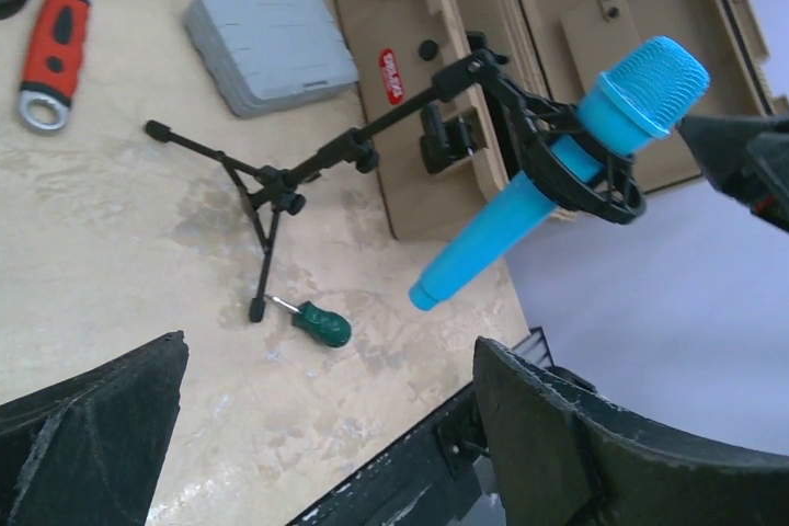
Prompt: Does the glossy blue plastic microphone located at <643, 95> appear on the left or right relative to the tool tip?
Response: right

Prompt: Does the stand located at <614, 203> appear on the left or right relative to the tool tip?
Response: right

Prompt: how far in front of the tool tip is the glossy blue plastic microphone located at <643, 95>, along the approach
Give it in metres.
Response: 0.149

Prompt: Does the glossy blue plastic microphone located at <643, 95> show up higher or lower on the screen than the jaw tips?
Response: higher

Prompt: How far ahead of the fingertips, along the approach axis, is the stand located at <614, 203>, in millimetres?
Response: 117

